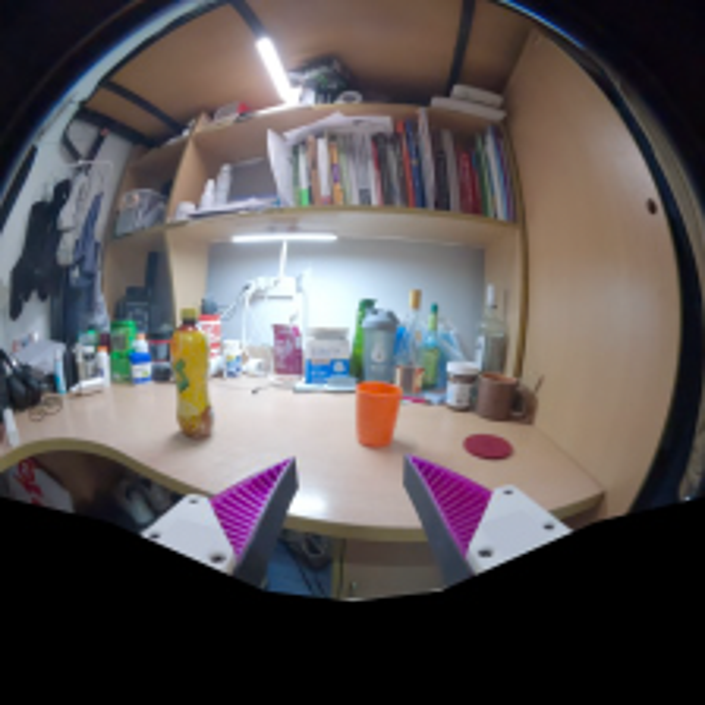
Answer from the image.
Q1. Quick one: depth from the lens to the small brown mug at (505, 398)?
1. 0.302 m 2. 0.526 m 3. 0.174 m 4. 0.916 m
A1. 2

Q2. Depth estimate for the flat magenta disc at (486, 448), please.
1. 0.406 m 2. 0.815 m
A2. 1

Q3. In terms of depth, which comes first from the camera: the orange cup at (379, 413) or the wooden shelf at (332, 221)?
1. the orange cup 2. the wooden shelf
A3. 1

